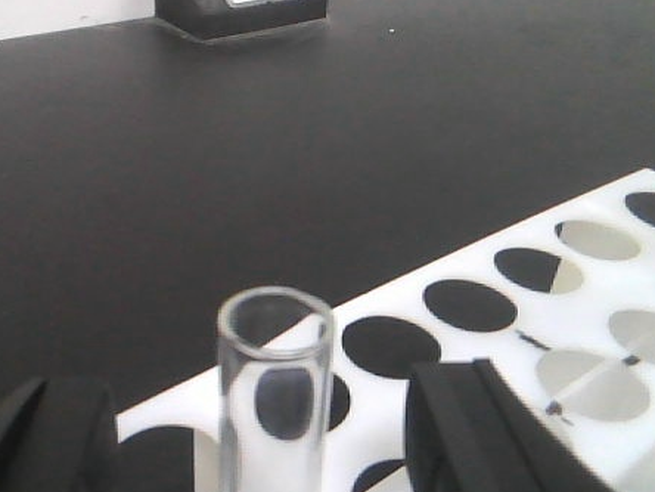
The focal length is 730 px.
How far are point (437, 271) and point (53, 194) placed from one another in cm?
27.4

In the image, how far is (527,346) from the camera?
17.8 cm

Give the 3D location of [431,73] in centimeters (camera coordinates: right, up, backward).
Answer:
(8.5, 14.3, -61.1)

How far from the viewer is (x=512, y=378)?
0.169 metres

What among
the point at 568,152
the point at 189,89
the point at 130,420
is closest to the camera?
the point at 130,420

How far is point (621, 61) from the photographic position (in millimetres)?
660

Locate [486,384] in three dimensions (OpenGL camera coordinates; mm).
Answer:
(23, -20, -110)

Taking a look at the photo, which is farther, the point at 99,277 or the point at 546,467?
the point at 99,277

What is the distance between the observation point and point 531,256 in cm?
22.7

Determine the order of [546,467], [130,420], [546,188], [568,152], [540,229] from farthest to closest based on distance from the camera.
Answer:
[568,152] > [546,188] > [540,229] > [130,420] > [546,467]

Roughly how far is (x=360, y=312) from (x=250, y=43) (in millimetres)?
508

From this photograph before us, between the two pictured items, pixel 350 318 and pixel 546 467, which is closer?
pixel 546 467

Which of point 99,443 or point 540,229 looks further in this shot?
point 540,229

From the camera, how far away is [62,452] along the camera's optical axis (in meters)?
0.092

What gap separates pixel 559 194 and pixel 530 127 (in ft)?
0.315

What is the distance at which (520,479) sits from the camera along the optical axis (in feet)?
0.301

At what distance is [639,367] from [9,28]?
0.593m

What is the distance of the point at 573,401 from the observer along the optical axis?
0.543 ft

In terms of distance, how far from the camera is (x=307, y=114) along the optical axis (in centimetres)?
52.3

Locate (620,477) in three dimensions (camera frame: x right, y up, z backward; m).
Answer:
(0.056, -0.045, -0.149)

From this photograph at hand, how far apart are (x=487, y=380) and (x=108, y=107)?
451 millimetres

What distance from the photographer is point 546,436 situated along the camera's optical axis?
97 millimetres

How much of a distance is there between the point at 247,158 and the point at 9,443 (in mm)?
374
